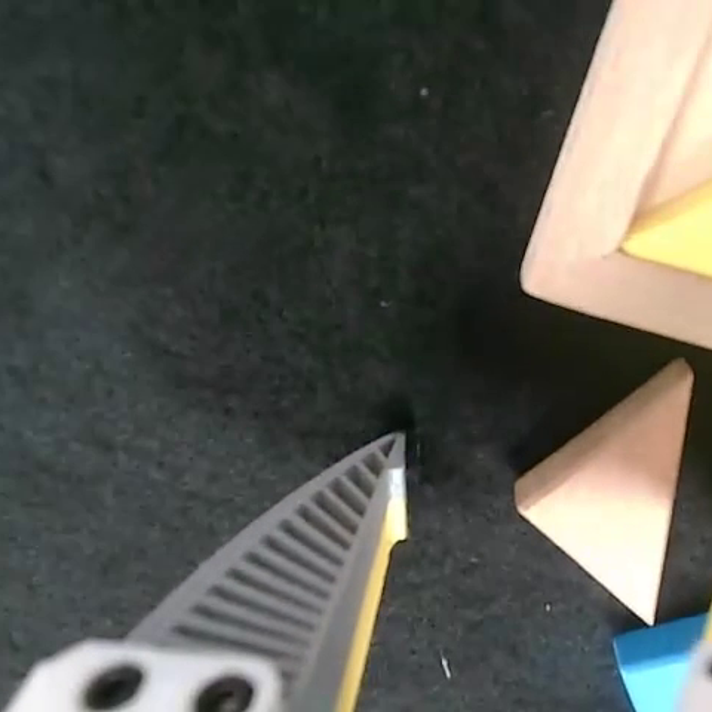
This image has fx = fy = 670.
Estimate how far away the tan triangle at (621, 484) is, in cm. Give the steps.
Physical span ≈ 2.2 cm
Edges: (533, 469), (673, 493)
Span in pixels = √((673 - 533)² + (493 - 469)²) = 142 px
Depth = focal length × physical span / span in pixels = 670 × 2.2 / 142 = 10.4 cm
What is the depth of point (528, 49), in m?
0.084
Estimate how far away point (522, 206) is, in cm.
9.3
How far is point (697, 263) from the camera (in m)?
0.091
